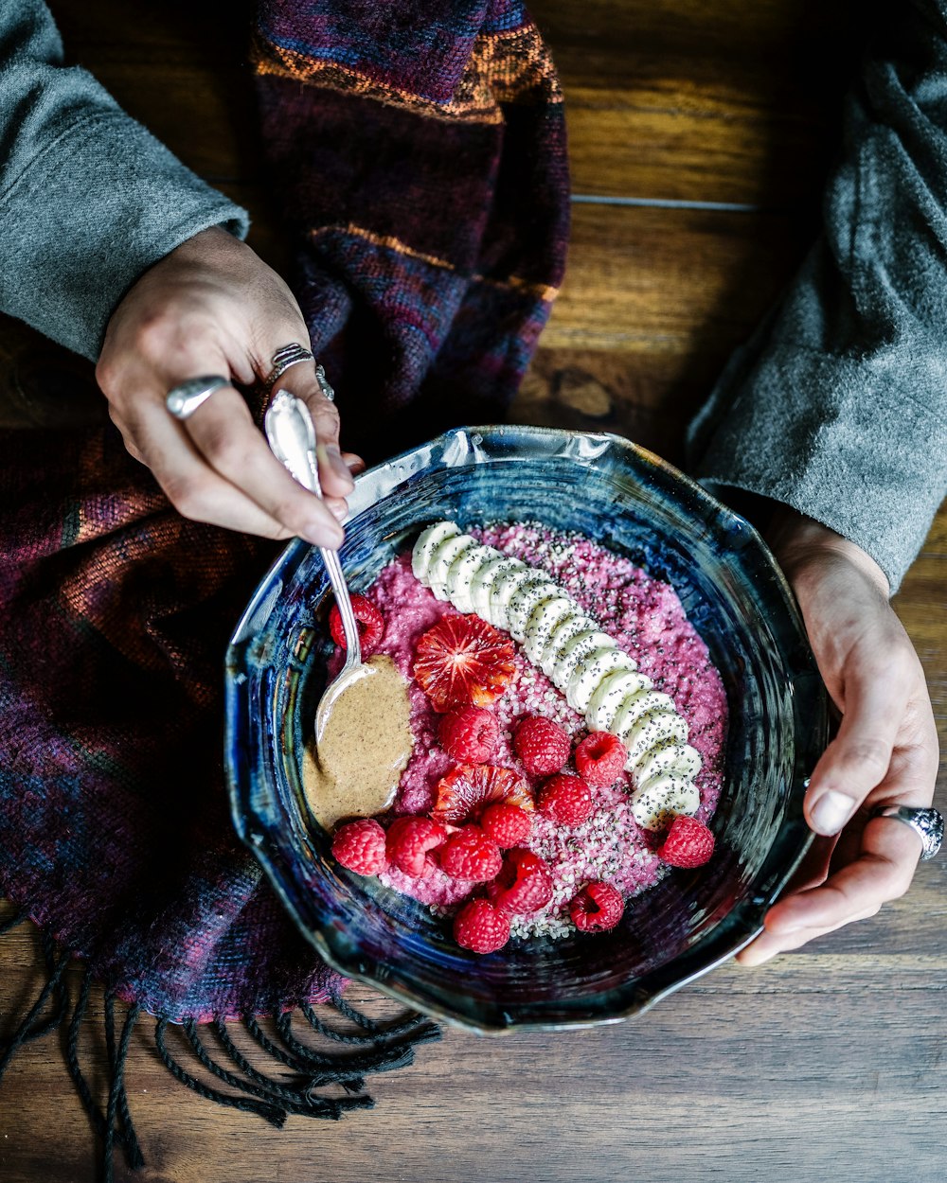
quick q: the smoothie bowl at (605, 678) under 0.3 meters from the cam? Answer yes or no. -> no
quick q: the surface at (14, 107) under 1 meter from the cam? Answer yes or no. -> yes
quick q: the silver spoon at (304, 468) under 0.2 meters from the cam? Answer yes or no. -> no
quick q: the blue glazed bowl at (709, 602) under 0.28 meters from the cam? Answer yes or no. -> no
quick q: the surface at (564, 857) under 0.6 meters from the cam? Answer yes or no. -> yes
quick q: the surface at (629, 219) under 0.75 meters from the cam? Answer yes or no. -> yes
